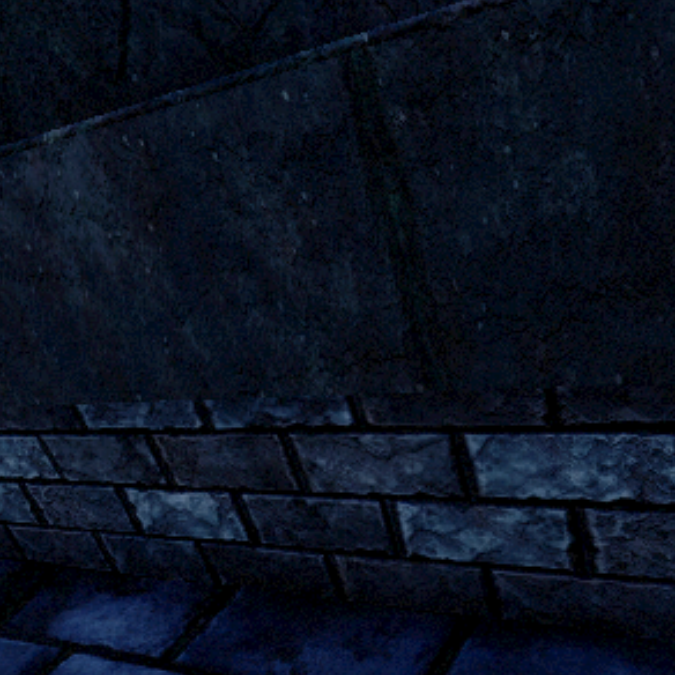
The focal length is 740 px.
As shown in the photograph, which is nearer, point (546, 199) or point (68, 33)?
point (546, 199)

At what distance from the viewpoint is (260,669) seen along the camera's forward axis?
1468 millimetres

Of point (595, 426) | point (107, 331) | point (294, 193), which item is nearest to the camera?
point (595, 426)

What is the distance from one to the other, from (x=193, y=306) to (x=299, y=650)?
74cm

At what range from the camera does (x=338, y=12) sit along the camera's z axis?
5.02ft

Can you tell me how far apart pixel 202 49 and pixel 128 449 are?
85 cm

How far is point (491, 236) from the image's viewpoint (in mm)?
1071

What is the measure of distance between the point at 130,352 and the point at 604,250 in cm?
97

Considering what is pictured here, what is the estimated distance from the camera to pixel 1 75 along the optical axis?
1.81 metres

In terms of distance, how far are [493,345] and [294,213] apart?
0.38m

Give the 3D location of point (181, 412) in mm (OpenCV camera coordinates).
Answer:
(-323, 168, 1582)

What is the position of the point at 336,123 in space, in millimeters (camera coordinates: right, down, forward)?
(4, -296, 1124)

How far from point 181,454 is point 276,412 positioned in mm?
320

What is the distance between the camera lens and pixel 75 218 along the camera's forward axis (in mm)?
1473

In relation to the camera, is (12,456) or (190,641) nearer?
(190,641)

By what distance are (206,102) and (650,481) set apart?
0.90 meters

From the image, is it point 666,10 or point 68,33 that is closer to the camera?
point 666,10

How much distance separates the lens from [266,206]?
1.24 m

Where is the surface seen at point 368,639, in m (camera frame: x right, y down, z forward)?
(0.06, 0.63, 1.45)

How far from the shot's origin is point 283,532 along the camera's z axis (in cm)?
159

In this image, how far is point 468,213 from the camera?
1076 mm

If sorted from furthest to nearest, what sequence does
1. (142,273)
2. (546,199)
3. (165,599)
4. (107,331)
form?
(165,599)
(107,331)
(142,273)
(546,199)

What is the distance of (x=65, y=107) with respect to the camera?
1.75 m
